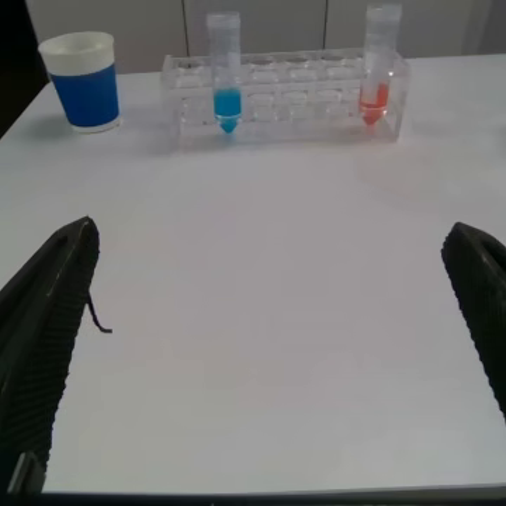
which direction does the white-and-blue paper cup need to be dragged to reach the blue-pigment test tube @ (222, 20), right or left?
right
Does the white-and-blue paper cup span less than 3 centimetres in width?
no
